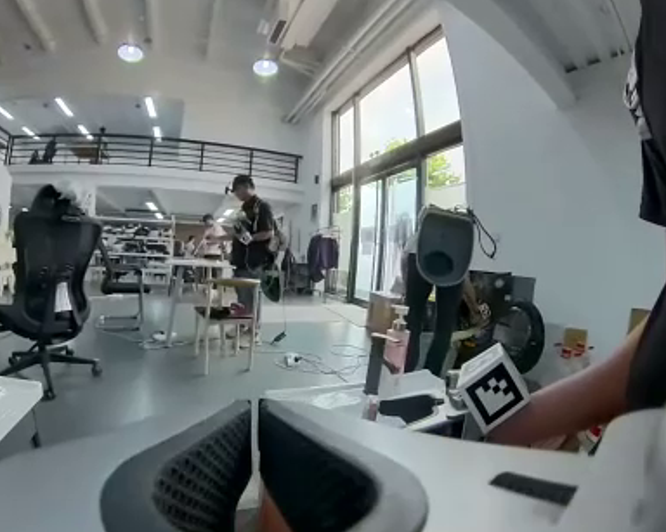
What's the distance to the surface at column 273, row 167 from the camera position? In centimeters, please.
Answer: 664 centimeters.
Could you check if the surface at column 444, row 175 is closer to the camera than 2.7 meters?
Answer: Nope.
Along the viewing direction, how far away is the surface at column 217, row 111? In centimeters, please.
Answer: 577 centimeters.
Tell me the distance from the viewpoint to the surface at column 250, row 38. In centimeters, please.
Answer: 491 centimeters.
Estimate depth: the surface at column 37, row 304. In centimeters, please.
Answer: 77 centimeters.
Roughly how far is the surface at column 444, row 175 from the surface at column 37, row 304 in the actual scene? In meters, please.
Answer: 4.60 meters.
